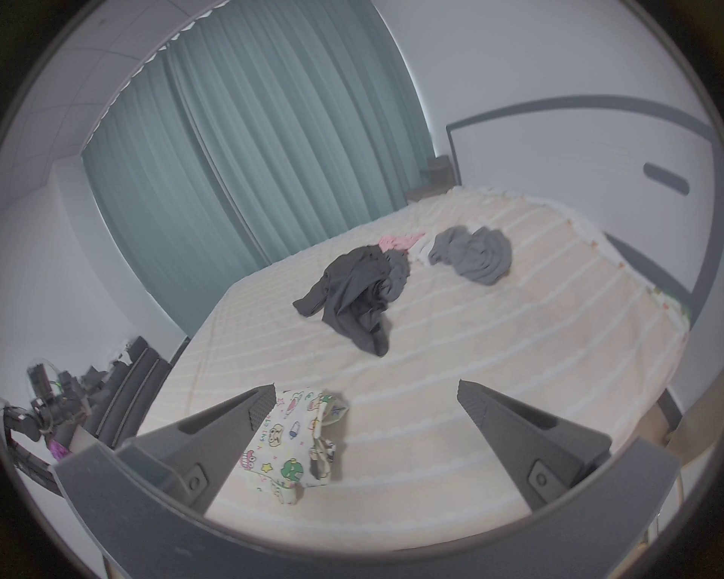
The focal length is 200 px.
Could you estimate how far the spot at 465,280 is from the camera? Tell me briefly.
About 20.4 inches.
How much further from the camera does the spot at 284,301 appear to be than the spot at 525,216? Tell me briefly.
Close to 14.9 inches.
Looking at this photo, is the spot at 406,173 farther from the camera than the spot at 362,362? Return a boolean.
true
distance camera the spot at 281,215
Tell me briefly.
The spot at 281,215 sits about 58.7 inches away.
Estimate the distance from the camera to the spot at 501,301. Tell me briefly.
Maybe 16.0 inches.
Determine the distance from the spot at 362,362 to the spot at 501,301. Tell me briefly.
The distance is about 14.4 inches.
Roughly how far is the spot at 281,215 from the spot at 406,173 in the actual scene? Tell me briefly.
I get 44.8 inches.
